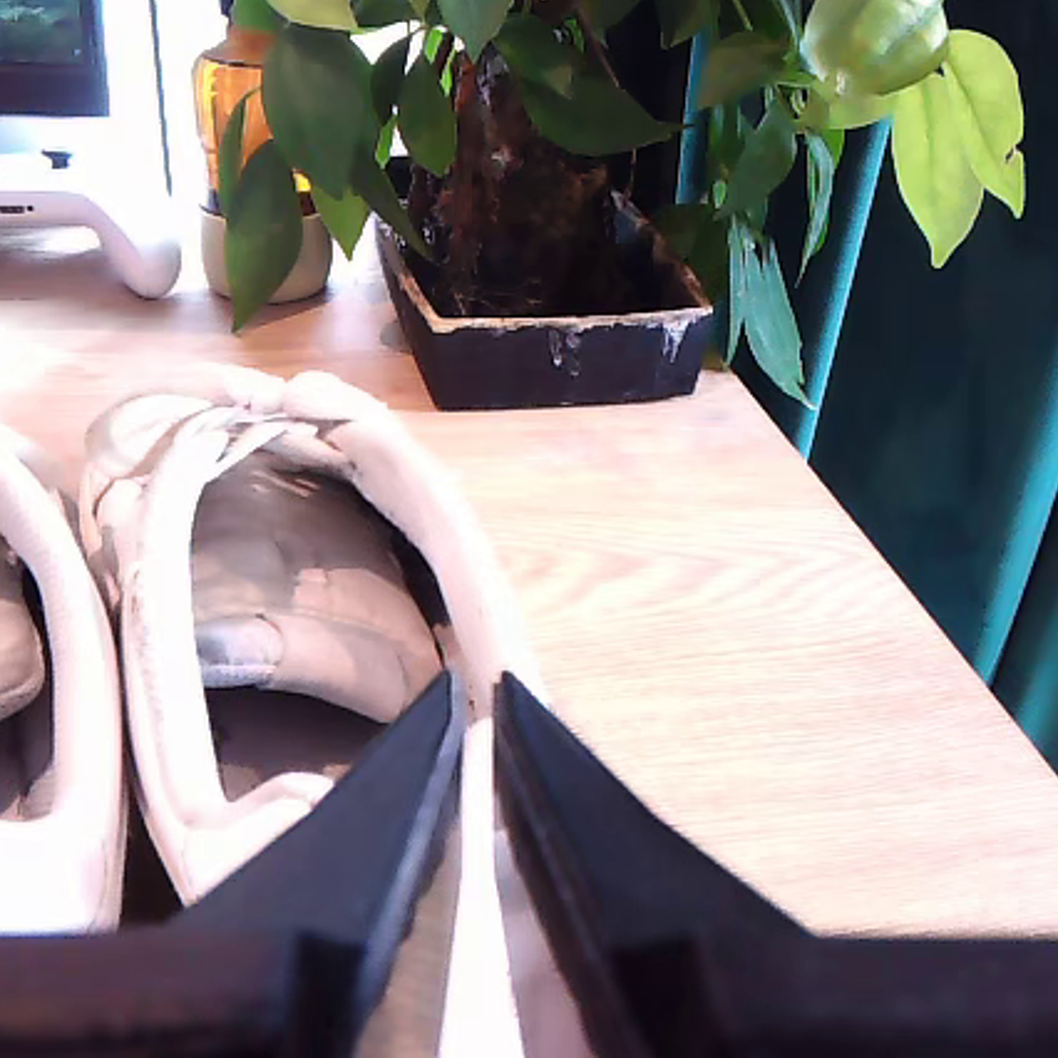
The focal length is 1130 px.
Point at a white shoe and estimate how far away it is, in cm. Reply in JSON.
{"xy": [247, 497], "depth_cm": 27.1}
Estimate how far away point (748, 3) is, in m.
0.41
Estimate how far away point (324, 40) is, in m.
0.41
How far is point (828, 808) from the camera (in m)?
0.29
